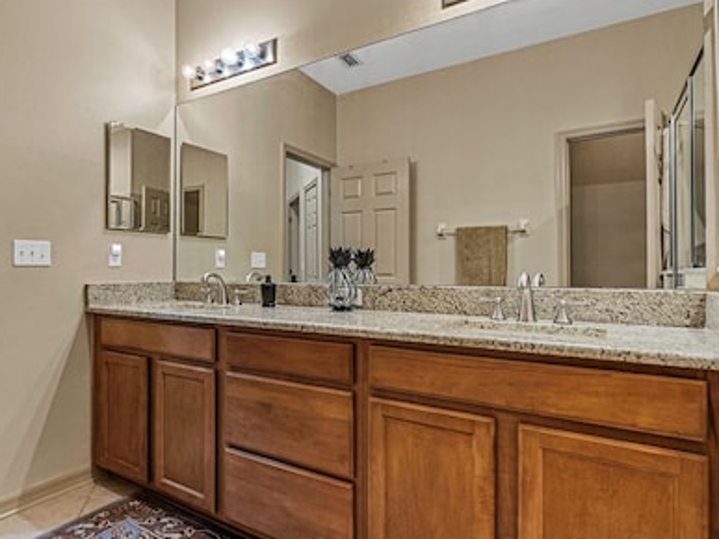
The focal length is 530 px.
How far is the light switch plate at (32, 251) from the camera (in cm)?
232.0
